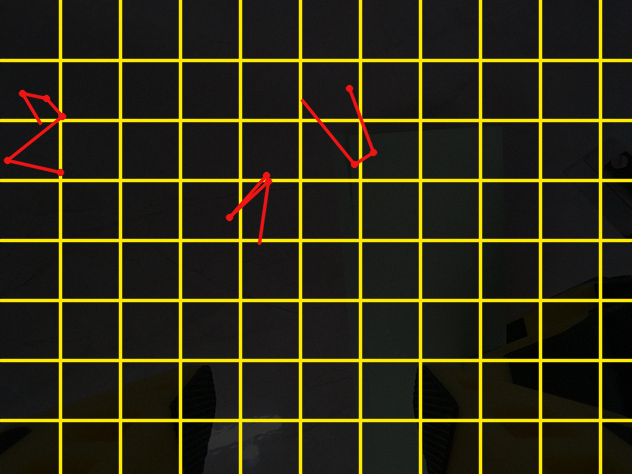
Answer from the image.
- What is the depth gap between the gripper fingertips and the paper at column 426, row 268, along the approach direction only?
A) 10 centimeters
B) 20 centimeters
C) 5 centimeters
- A)
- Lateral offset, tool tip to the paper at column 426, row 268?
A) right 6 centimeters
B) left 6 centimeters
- A)
